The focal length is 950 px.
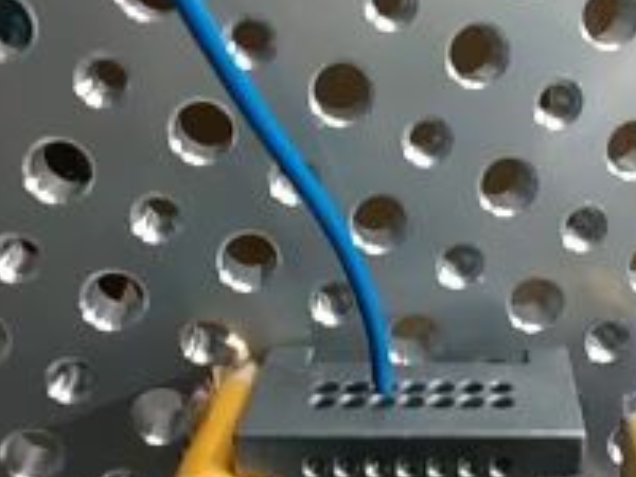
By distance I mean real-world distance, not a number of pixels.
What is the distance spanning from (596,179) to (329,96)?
0.04 metres

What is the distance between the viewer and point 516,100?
0.452 ft

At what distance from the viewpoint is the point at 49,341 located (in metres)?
0.15

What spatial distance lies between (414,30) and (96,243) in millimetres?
54

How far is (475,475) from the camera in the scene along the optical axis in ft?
0.37

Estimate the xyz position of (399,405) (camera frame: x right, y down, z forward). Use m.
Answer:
(0.010, 0.021, 0.118)

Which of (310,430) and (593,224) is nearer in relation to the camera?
(310,430)

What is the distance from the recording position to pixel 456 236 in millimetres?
144

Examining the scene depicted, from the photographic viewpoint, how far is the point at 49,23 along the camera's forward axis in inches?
5.21

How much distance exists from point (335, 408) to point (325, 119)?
4.3cm

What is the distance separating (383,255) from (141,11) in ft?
0.16

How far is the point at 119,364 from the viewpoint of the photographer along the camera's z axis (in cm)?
14.8

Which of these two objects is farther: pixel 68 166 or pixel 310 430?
pixel 68 166

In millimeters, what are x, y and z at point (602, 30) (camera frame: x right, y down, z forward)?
(42, -31, 140)

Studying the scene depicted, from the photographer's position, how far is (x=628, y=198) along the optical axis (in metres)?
0.14

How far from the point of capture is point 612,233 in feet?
0.47

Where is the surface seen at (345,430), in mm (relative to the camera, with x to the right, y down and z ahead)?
(3, 23, 114)

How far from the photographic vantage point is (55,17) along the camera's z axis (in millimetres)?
132

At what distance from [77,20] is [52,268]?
0.115 ft

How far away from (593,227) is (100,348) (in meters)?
0.08

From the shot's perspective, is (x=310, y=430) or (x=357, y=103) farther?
(x=357, y=103)
